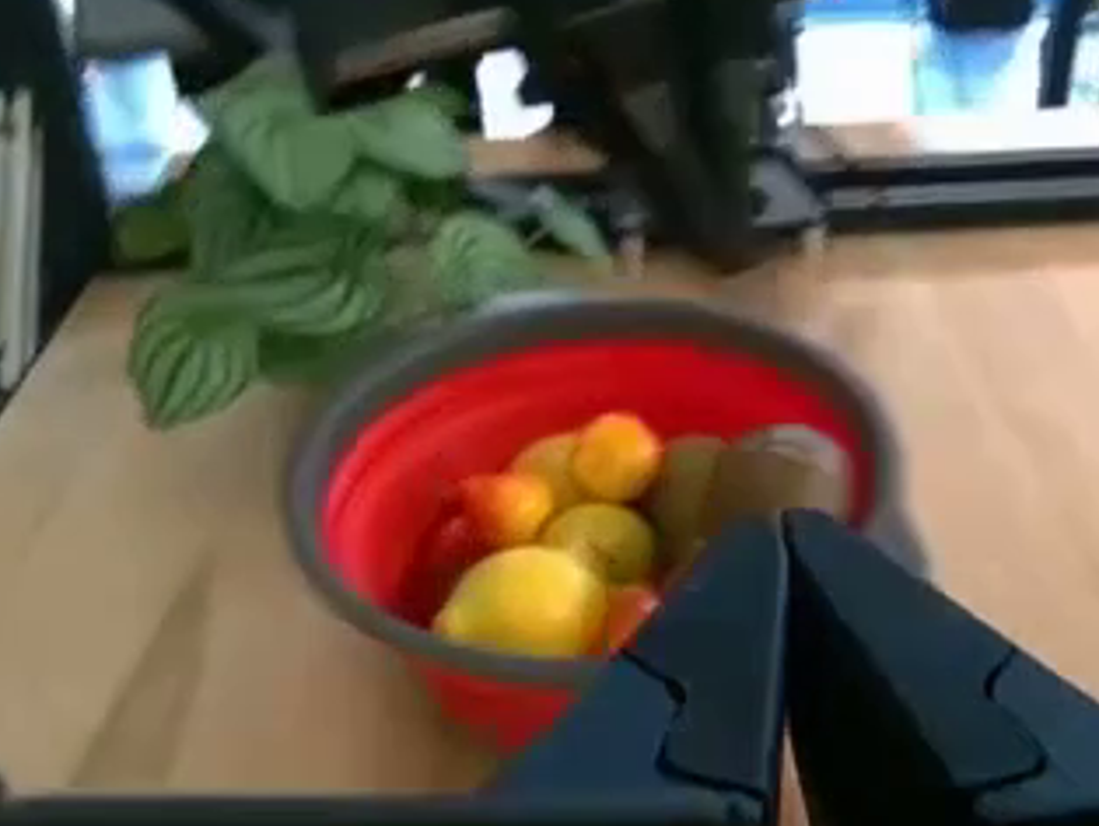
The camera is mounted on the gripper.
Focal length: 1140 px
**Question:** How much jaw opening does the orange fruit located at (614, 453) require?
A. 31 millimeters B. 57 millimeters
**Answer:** A. 31 millimeters

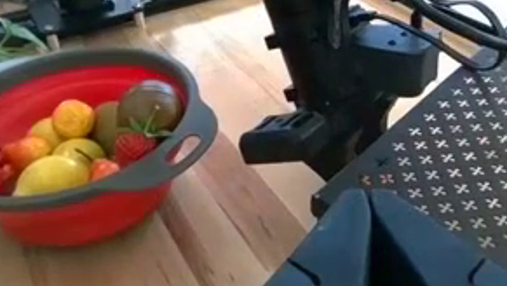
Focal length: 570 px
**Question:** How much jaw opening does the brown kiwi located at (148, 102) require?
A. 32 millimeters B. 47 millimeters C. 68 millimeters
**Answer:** B. 47 millimeters

